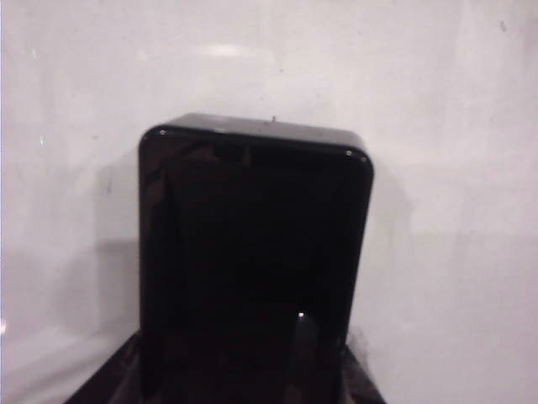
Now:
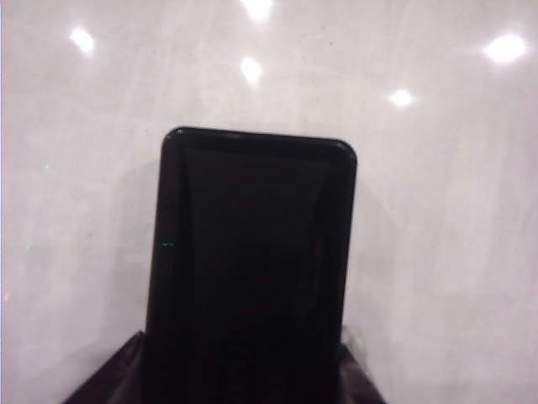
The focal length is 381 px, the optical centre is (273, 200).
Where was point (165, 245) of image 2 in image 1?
moved
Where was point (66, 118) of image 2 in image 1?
out of view
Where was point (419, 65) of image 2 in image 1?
out of view
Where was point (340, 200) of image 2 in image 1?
moved
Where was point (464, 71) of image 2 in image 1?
out of view
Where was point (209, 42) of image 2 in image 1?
out of view
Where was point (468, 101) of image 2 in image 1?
out of view
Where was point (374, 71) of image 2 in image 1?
out of view
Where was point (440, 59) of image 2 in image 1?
out of view
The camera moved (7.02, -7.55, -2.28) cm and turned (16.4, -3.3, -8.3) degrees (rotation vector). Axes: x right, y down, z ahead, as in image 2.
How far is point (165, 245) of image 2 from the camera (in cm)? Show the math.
Same point in image 1: it moved, so can't triangulate
Depth ≈ 10.3 cm
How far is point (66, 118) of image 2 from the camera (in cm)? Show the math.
Same point in image 1: out of view, so can't triangulate
Depth ≈ 12.2 cm
